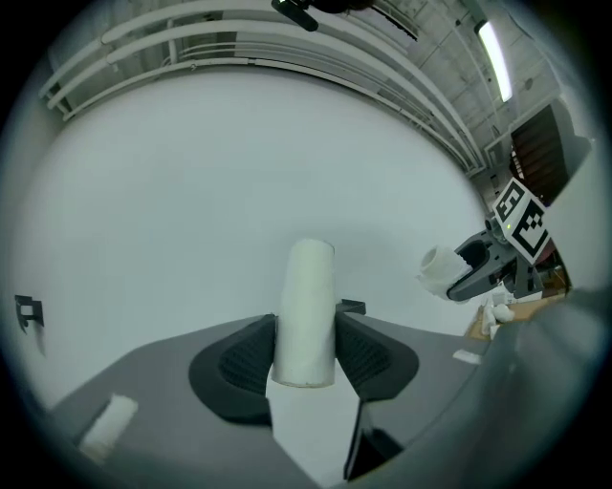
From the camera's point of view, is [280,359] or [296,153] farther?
[296,153]

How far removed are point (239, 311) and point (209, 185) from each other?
30.6 centimetres

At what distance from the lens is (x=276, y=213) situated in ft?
1.119

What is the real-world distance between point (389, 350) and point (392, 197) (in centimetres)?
60.2

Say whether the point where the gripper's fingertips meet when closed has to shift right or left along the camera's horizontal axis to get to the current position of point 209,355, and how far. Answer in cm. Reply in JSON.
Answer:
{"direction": "left", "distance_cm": 4.4}

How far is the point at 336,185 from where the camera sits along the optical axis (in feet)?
1.405

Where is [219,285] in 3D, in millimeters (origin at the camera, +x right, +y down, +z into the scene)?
(-176, 86, 260)

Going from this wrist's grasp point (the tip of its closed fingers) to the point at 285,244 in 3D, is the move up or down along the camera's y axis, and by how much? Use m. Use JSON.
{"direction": "up", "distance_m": 0.051}

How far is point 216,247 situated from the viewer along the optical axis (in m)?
0.278

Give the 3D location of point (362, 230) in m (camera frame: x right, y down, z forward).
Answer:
(0.166, -0.036, 0.409)

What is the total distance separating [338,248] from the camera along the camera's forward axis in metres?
0.367

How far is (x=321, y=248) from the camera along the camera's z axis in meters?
0.112

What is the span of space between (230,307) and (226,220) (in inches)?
7.41

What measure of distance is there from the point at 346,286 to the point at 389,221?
0.290 metres

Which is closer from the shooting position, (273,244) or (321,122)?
(273,244)

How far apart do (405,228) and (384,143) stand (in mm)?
538

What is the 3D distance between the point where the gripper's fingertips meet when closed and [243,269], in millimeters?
223

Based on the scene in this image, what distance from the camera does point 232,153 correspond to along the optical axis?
1.166ft

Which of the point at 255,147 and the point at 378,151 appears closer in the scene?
the point at 255,147

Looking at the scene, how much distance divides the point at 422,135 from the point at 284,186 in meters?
1.962

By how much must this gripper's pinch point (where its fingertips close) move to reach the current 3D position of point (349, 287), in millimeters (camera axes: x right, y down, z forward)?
(100, 60, 236)

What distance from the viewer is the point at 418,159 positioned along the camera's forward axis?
77.4 cm

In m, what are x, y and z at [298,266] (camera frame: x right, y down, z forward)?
(-0.006, 0.017, 0.103)

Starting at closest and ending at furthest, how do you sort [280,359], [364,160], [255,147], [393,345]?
[393,345]
[280,359]
[255,147]
[364,160]

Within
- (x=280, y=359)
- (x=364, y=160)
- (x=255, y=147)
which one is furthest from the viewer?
(x=364, y=160)

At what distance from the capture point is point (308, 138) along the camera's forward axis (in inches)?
18.40

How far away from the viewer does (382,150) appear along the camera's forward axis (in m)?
0.617
